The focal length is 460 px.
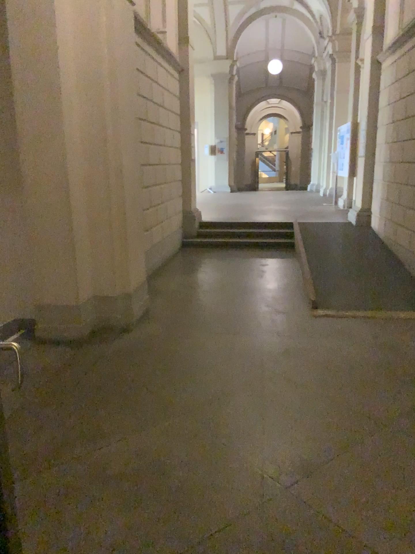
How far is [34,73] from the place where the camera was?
138 inches

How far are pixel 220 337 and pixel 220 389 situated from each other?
98 centimetres

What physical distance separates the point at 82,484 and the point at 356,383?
75.9 inches

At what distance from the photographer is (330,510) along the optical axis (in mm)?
2014

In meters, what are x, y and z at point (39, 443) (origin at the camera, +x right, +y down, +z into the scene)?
(-0.91, 0.93, 2.50)

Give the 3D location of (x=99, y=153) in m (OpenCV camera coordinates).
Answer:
(-0.91, -0.99, 3.91)

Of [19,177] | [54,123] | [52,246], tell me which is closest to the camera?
[54,123]

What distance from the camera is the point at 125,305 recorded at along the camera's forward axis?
423cm

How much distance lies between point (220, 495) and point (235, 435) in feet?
1.61

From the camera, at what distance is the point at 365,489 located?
215 cm

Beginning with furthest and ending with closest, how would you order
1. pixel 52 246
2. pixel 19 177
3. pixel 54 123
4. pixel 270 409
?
1. pixel 19 177
2. pixel 52 246
3. pixel 54 123
4. pixel 270 409

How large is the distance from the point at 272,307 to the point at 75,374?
7.44 feet

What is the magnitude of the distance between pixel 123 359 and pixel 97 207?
4.36ft

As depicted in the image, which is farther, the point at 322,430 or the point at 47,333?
the point at 47,333

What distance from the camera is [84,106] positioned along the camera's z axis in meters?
3.80

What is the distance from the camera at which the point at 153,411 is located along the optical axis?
9.30 ft

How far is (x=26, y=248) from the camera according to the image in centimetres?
415

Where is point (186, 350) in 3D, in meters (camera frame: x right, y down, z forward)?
(-0.17, 0.65, 3.79)

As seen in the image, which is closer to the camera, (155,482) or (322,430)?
(155,482)

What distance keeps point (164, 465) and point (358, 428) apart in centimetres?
113

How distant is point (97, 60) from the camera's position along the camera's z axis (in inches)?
147

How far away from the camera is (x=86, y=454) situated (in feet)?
7.87

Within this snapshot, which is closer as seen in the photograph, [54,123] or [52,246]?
[54,123]
